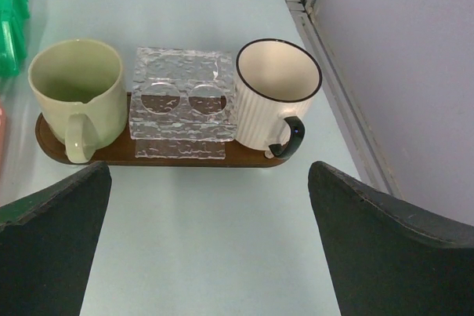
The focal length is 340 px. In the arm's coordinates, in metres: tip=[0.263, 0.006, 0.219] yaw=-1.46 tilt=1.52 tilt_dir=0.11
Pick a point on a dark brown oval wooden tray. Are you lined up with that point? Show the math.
Dark brown oval wooden tray: at (113, 147)
Going straight down, the gripper lands at: (190, 281)
Offset right in the image ≈ -0.089 m
Offset up in the image ≈ 0.128 m
Image right, in the arm's axes = (cos(yaw), sin(yaw)) = (cos(-1.46), sin(-1.46)) = (0.111, -0.994)
Image up, in the arm's axes = (-sin(yaw), cos(yaw)) = (0.994, 0.111)
Move = offset right * image right + offset up * image up = -0.089 * (0.111, -0.994) + 0.128 * (0.994, 0.111) = (0.117, 0.103) m
Goal = tip + move = (0.263, 0.006) + (0.117, 0.103) = (0.380, 0.109) m
Length of the move = sqrt(0.117^2 + 0.103^2) = 0.156 m
Lined up (within 0.02 m)? 0.156 >= 0.02, so no
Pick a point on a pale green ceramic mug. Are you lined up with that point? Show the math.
Pale green ceramic mug: at (73, 84)
Going straight down, the gripper lands at: (190, 281)
Offset right in the image ≈ -0.137 m
Offset up in the image ≈ 0.183 m
Image right, in the arm's axes = (cos(yaw), sin(yaw)) = (cos(-1.46), sin(-1.46)) = (0.111, -0.994)
Image up, in the arm's axes = (-sin(yaw), cos(yaw)) = (0.994, 0.111)
Move = offset right * image right + offset up * image up = -0.137 * (0.111, -0.994) + 0.183 * (0.994, 0.111) = (0.167, 0.156) m
Goal = tip + move = (0.263, 0.006) + (0.167, 0.156) = (0.430, 0.162) m
Length of the move = sqrt(0.167^2 + 0.156^2) = 0.229 m
Lined up (within 0.02 m)? 0.229 >= 0.02, so no
